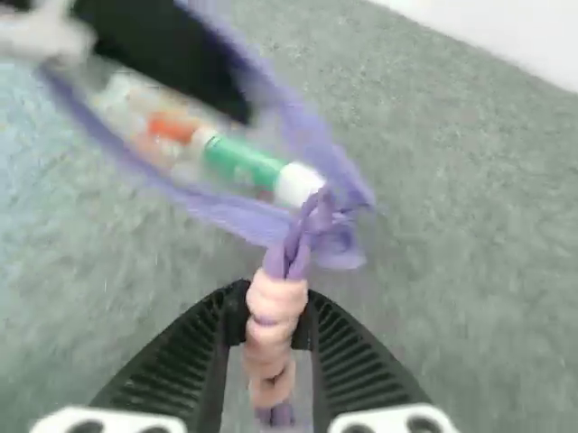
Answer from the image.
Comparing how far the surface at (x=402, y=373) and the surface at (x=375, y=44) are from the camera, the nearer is the surface at (x=402, y=373).
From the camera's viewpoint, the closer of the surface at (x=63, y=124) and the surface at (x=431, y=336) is the surface at (x=431, y=336).
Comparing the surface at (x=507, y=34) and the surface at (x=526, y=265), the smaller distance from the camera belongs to the surface at (x=526, y=265).
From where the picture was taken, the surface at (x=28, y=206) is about 0.285 m away.
